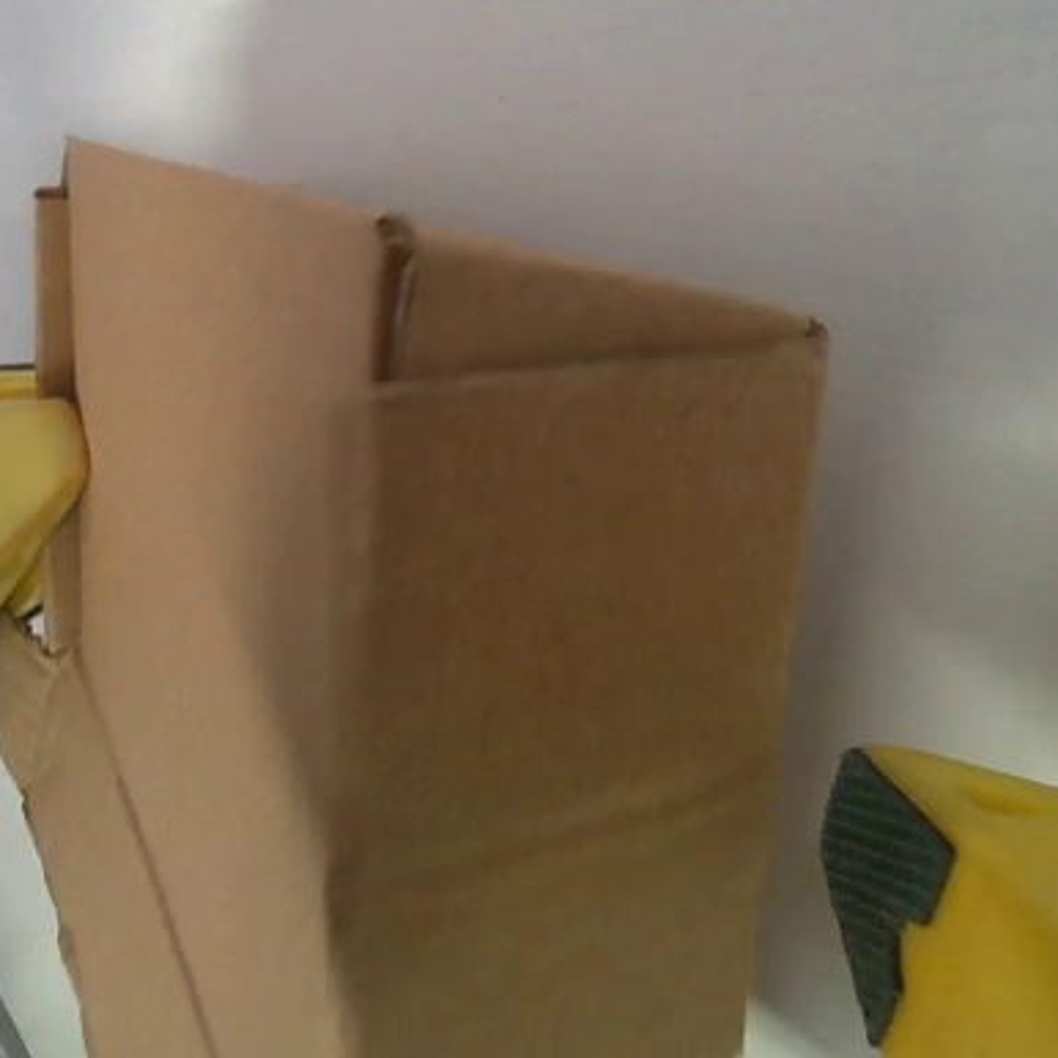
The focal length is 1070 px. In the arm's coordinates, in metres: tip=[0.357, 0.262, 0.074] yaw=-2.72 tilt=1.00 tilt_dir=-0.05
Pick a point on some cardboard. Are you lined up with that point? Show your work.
Cardboard: pixel (385, 730)
Going straight down, the gripper lands at: (406, 808)
Offset right in the image ~ 0.005 m
Offset up in the image ~ 0.010 m
Image right, in the arm's axes = (cos(yaw), sin(yaw)) = (cos(-2.72), sin(-2.72)) = (-0.912, -0.409)
Image up, in the arm's axes = (-sin(yaw), cos(yaw)) = (0.409, -0.912)
Move = offset right * image right + offset up * image up = 0.005 * (-0.912, -0.409) + 0.010 * (0.409, -0.912) = (0.000, -0.011) m
Goal = tip + move = (0.357, 0.262) + (0.000, -0.011) = (0.357, 0.251) m
Length of the move = sqrt(0.000**2 + (-0.011)**2) = 0.011 m
Lined up (within 0.02 m)? 0.011 < 0.02, so yes
